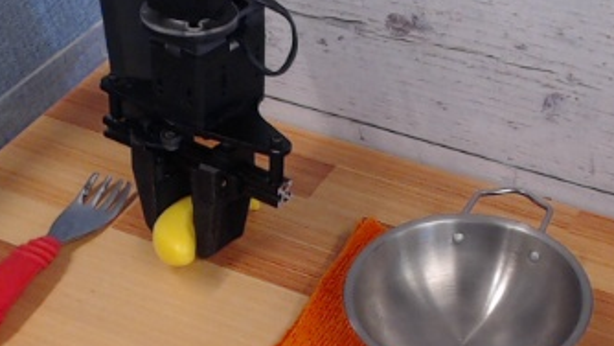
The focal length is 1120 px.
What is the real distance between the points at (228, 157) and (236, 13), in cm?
6.0
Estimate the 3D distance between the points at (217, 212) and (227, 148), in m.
0.029
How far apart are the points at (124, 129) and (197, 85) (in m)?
0.064
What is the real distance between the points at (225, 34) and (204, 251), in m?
0.105
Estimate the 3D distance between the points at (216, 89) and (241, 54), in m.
0.020
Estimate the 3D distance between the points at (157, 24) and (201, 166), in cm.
6.6
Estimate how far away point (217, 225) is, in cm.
50.4
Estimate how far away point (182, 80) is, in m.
0.471
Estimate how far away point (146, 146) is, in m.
0.502
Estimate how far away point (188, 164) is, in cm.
50.5
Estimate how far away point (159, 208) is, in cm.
52.7
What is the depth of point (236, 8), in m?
0.477
